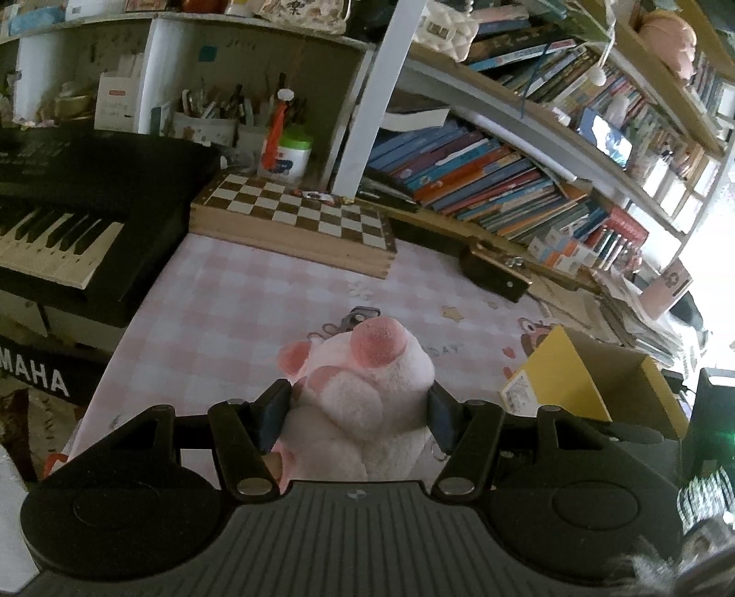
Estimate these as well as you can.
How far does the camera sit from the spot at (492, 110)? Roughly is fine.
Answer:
Looks like 23 inches.
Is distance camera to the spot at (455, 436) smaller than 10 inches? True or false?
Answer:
true
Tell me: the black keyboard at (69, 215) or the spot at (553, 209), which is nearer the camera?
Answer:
It's the black keyboard at (69, 215).
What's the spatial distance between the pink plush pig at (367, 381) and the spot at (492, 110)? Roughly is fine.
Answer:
They're about 27 inches apart.
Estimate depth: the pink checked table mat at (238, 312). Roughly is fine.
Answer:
Somewhere near 13 inches.
